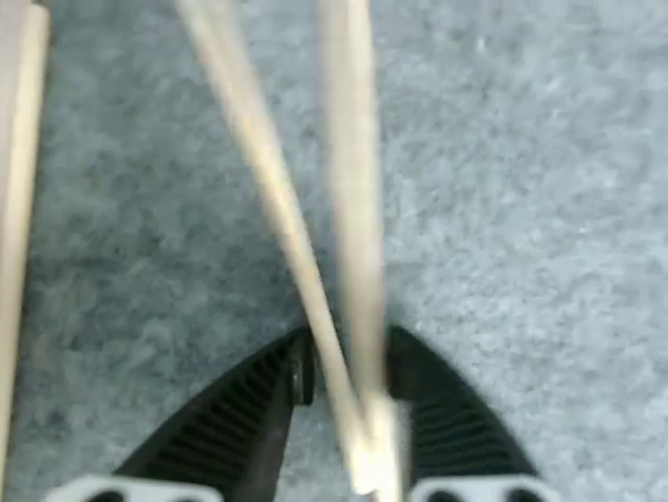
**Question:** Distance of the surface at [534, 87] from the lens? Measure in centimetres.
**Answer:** 12.7 cm.

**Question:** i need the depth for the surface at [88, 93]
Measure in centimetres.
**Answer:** 13.7 cm.

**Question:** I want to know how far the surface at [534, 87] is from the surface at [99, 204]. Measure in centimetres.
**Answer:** 12.5 cm.

